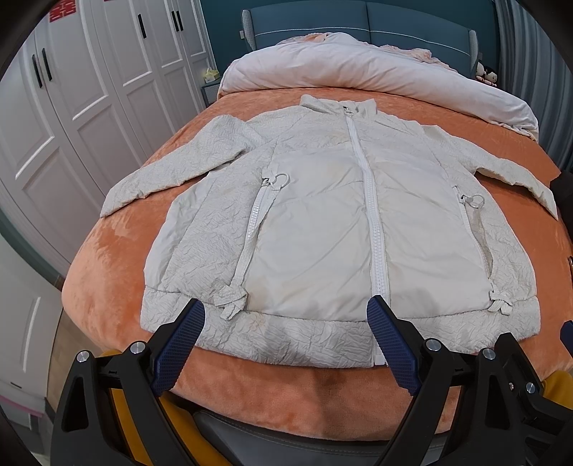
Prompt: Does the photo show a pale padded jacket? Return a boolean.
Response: true

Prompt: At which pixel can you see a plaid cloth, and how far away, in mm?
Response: I don't see a plaid cloth.

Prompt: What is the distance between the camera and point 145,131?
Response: 1093 millimetres

